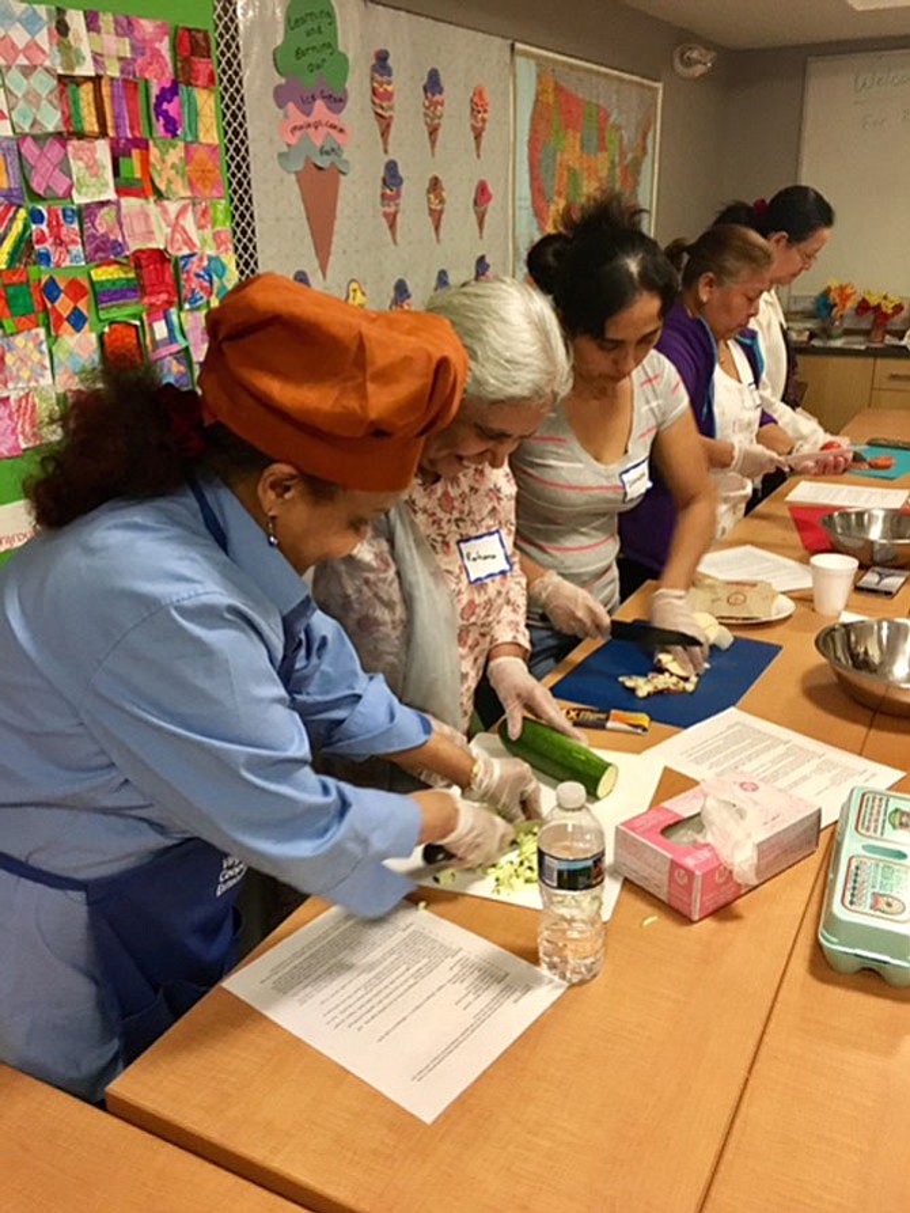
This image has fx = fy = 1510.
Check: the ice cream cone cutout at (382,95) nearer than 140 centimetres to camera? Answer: No.
